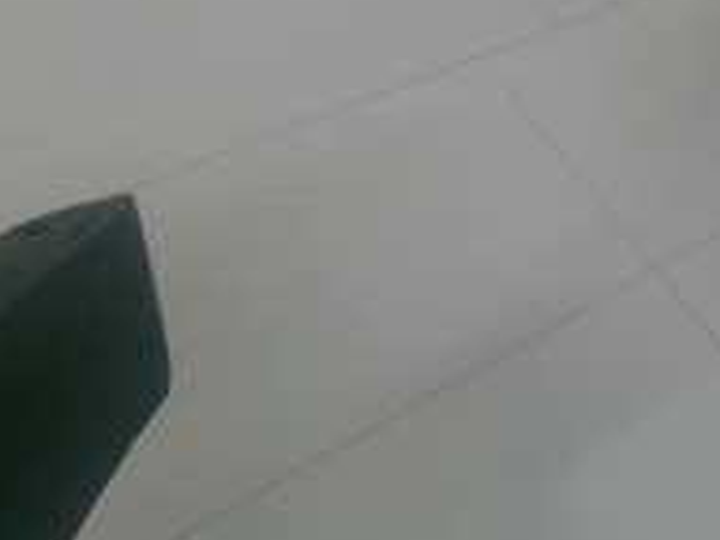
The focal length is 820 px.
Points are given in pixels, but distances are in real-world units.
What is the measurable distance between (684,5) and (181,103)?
0.576ft

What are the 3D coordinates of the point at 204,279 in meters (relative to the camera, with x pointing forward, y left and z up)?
(0.223, 0.039, -0.003)

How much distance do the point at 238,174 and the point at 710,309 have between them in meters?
0.139

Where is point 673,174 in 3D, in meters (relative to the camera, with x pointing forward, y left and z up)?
(0.242, -0.097, 0.030)

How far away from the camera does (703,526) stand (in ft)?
0.610

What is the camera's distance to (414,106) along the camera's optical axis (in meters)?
0.254

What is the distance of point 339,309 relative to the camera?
0.218 metres

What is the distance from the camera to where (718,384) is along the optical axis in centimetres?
20.5

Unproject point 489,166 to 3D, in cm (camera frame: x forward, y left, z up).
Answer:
(24.3, -3.9, 3.1)

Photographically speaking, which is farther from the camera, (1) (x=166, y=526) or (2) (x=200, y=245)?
(2) (x=200, y=245)

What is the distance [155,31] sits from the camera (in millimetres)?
269

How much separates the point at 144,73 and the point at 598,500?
180 millimetres

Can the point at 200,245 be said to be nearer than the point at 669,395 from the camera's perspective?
No

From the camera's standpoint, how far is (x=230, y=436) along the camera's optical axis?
20.0cm

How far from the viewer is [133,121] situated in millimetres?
250

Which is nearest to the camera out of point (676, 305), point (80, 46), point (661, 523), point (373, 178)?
point (661, 523)

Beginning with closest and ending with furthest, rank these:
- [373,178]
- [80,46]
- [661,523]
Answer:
[661,523], [373,178], [80,46]

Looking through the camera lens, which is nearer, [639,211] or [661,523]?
[661,523]

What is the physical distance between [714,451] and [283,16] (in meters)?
0.188

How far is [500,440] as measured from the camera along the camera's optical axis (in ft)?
0.652

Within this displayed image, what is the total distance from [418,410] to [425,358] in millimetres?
15

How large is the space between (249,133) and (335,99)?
0.028 m

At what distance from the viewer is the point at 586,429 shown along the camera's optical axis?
200 millimetres
